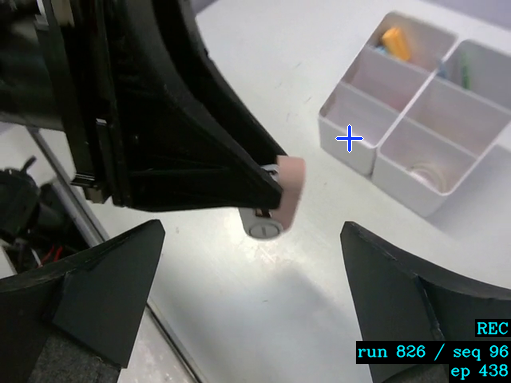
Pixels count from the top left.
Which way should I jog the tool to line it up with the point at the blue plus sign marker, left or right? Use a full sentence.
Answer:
Relative to the gripper, the point at the blue plus sign marker is on the right.
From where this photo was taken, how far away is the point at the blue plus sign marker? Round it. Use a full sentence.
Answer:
Along the camera's viewing axis, the point at the blue plus sign marker is 40 centimetres out.
